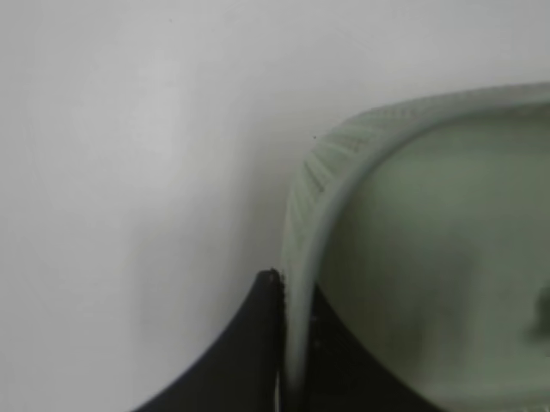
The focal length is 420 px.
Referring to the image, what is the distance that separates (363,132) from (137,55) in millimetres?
107

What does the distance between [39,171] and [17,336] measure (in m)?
0.083

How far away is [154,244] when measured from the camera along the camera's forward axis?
0.673 ft

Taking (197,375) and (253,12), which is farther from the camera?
(253,12)

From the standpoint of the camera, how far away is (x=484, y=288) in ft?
0.602

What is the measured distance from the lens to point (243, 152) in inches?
7.89

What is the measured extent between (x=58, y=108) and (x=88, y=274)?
0.260 ft

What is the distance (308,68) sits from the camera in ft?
0.643

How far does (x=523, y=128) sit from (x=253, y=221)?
0.123 meters

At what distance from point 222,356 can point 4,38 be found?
0.185 m

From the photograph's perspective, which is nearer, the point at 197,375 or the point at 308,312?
the point at 197,375

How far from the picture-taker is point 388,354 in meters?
0.181

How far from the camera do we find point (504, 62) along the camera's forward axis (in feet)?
0.656

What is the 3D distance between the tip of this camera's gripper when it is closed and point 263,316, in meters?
0.030

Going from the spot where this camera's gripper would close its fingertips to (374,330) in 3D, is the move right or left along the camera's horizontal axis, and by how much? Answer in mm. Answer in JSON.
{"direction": "right", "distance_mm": 38}

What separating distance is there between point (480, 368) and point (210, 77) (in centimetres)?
17.9

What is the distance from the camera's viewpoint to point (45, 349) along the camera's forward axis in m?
0.210

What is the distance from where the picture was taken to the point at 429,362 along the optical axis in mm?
185

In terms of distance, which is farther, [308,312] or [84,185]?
[84,185]

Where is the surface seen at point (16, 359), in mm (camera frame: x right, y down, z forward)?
(-129, 82, 210)

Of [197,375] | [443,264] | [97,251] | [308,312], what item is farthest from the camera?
[97,251]

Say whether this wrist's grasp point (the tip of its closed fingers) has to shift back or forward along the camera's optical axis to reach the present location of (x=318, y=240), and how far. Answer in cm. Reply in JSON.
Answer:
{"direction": "forward", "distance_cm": 4.8}

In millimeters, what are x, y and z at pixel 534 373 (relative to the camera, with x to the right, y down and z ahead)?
(118, 83, 195)

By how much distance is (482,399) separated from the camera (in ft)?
0.632

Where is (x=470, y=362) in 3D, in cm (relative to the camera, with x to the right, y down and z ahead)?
(8.6, 7.5, 18.9)

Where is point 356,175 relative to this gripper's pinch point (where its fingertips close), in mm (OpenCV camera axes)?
(29, -40, 47)

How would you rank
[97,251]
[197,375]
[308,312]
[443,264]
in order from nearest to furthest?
[197,375]
[308,312]
[443,264]
[97,251]
